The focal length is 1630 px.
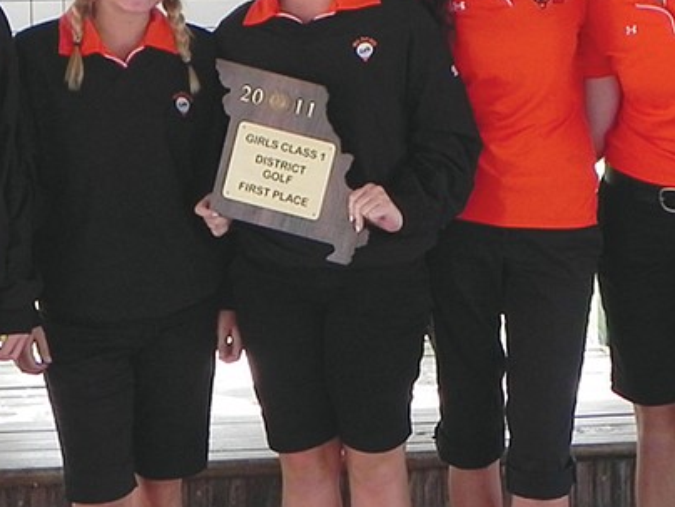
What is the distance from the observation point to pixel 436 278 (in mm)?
3176

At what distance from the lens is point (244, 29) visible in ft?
10.1

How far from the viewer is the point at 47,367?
121 inches

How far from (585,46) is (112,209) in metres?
0.96

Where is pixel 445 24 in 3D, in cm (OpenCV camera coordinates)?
(20, -43, 309)

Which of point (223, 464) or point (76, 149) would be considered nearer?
point (76, 149)

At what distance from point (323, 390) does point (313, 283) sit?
218 mm

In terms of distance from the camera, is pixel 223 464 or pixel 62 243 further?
pixel 223 464

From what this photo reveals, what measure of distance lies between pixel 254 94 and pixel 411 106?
11.6 inches

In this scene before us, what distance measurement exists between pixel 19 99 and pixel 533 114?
960mm

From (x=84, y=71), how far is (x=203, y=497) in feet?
3.52

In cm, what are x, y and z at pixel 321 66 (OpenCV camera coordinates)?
(-3, -35, 301)

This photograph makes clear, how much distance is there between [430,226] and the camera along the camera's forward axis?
3.01 m

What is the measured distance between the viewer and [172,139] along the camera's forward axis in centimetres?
303

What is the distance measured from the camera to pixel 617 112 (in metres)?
3.21

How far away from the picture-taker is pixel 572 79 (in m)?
3.12

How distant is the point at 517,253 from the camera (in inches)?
122

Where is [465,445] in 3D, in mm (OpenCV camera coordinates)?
(255, 383, 3272)

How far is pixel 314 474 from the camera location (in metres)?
3.16

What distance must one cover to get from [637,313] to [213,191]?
87 centimetres
